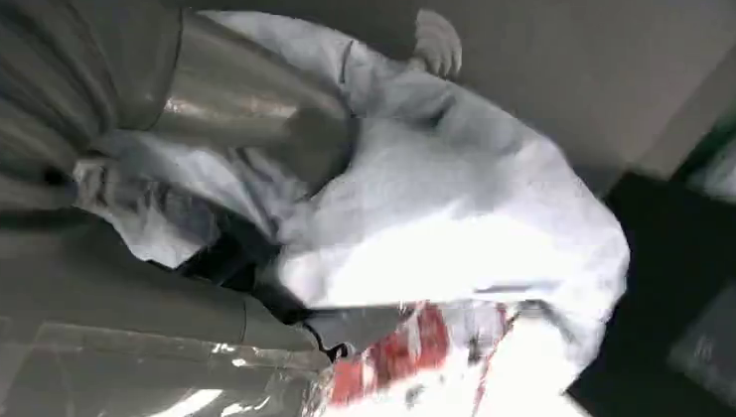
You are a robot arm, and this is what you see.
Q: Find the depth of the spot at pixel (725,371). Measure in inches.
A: Approx. 6.9 in.
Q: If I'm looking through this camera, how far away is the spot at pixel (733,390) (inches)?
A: Approx. 6.7 in.
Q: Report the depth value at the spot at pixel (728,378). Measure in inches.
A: Approx. 6.9 in.
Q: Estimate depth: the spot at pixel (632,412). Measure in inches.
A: Approx. 7.6 in.
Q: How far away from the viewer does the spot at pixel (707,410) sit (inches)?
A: Approx. 6.8 in.
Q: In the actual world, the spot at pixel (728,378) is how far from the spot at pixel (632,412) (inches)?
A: Approx. 1.6 in.
